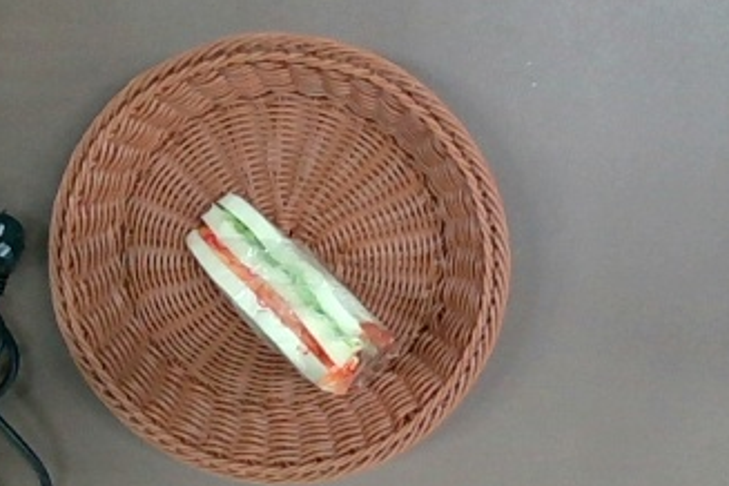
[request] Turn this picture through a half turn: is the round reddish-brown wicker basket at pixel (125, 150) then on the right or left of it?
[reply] right
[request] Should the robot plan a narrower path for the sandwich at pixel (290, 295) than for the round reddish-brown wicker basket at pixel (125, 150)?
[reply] yes
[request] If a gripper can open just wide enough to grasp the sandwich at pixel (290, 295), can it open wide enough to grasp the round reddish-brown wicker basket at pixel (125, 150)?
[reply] no
